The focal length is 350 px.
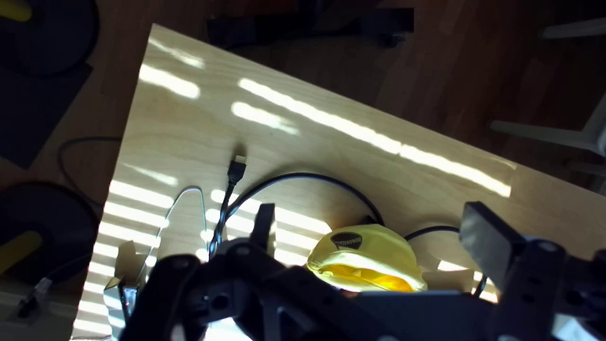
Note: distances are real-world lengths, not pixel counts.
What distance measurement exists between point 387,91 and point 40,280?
1.357 meters

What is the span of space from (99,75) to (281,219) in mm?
927

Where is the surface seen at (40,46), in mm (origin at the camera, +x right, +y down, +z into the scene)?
(-770, -369, 1013)

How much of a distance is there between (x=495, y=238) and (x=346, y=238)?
1.095ft

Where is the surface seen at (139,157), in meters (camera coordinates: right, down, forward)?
(-0.208, -0.020, 0.438)

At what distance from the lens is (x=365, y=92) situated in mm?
1221

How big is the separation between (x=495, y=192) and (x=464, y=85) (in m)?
0.857

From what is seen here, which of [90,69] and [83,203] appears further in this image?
[83,203]

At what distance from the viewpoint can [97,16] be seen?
3.442 ft

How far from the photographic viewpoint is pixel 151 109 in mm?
427

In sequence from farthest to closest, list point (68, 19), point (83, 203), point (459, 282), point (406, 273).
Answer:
point (83, 203), point (68, 19), point (459, 282), point (406, 273)

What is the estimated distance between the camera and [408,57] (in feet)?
3.979

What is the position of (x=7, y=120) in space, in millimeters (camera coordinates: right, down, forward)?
(-916, -161, 1071)

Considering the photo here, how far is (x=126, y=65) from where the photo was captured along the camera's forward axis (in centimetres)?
109.0

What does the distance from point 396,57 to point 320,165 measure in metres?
0.879

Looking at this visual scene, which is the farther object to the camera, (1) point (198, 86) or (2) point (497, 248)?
(1) point (198, 86)

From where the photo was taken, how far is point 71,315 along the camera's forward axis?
1.196m

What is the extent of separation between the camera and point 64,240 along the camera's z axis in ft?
3.836

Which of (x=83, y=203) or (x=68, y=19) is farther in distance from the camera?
(x=83, y=203)

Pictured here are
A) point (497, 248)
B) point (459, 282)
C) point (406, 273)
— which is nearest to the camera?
point (497, 248)

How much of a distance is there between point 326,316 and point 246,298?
0.141 feet

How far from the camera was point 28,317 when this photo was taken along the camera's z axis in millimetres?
1143

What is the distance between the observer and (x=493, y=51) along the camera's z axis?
125.0cm
